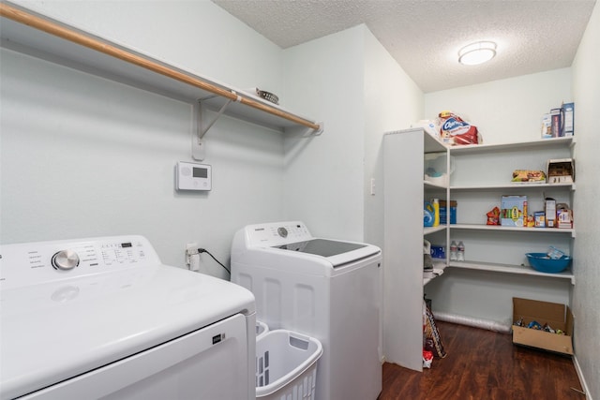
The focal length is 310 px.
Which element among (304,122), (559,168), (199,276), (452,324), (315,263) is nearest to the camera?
(199,276)

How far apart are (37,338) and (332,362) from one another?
1121mm

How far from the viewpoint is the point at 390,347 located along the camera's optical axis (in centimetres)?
228

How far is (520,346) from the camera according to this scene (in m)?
2.54

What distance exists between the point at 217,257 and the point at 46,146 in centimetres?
97

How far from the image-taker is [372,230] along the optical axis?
2.16 m

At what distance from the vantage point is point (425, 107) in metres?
3.40

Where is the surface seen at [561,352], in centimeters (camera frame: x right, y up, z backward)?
(202, -118, -236)

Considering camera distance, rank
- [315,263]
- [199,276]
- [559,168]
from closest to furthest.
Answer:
1. [199,276]
2. [315,263]
3. [559,168]

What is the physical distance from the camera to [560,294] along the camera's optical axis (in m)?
2.73

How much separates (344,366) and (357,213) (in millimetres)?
946

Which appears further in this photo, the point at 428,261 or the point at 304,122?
the point at 428,261

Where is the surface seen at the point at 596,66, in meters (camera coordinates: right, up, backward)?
(1.71, 0.77, -1.76)

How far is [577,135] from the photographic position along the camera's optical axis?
2332mm

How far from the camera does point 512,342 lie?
2625 mm

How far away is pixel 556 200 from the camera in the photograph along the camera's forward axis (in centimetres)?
273

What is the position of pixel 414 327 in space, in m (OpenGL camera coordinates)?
(0.82, -0.91, -2.17)

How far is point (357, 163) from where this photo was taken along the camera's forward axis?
2.07m

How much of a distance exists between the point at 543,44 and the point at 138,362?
10.3 ft

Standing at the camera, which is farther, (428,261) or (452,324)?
(452,324)

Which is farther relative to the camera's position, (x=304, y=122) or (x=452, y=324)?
(x=452, y=324)

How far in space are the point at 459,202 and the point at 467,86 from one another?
1207 millimetres

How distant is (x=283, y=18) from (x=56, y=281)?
1.88 m
